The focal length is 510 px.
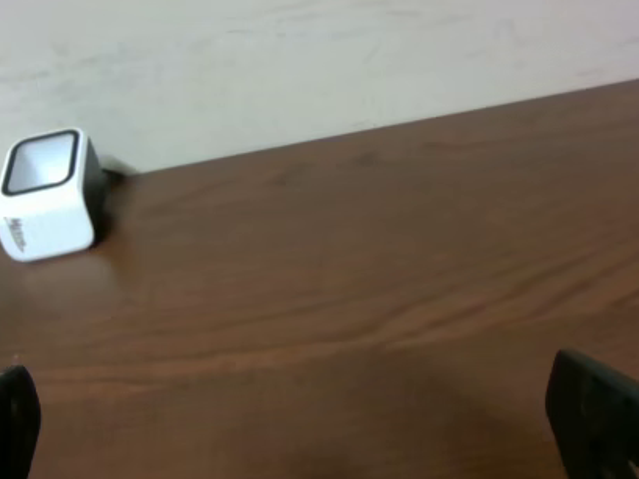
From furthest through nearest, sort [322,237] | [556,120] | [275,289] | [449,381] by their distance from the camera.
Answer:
1. [556,120]
2. [322,237]
3. [275,289]
4. [449,381]

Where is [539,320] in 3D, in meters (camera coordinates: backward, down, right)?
(-0.323, 0.050, 0.134)

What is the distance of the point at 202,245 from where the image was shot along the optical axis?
0.449m

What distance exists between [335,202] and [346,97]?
0.160m

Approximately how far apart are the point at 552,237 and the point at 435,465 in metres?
0.210

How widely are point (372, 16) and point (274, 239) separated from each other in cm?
27.0

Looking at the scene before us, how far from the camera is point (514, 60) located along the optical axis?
57.4 centimetres

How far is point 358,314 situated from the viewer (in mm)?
350

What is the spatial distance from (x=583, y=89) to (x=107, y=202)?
56.3cm

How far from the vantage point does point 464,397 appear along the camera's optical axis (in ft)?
0.935

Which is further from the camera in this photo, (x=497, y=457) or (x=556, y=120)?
(x=556, y=120)

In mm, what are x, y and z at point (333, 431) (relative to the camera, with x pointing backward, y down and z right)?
(-277, 103, 7)

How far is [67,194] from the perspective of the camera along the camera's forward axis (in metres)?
0.438

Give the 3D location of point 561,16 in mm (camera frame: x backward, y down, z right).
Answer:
(-553, -240, 259)

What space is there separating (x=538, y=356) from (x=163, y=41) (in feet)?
1.501

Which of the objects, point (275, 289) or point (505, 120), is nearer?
point (275, 289)

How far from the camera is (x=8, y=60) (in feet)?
1.679

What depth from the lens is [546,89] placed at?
1.964ft

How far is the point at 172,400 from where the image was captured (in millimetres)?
308

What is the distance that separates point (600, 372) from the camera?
0.082 metres

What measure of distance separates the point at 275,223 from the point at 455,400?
23.4cm

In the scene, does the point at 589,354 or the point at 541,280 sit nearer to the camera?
the point at 589,354

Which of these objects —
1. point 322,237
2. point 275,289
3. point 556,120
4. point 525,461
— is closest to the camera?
point 525,461
